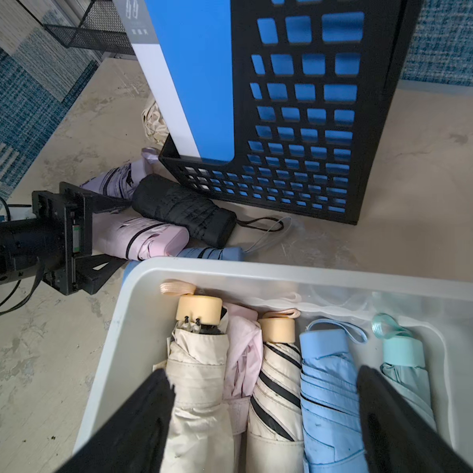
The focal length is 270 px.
<question>The blue umbrella at (335, 450) — depth?</question>
<answer>223 millimetres</answer>
<question>Which way should you move, and how far in each direction, so you point directly at the blue umbrella at (335, 450)?</question>
<answer>right: 59 millimetres and down: 164 millimetres</answer>
